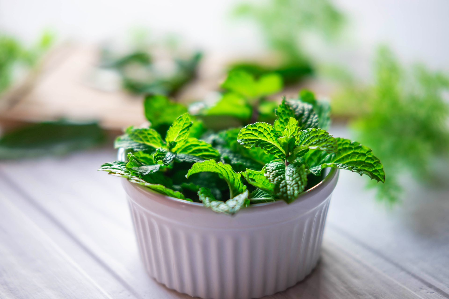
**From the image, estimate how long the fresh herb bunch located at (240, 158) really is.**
Approximately 11.4 cm.

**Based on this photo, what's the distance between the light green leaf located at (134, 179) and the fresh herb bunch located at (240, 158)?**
5.0 cm

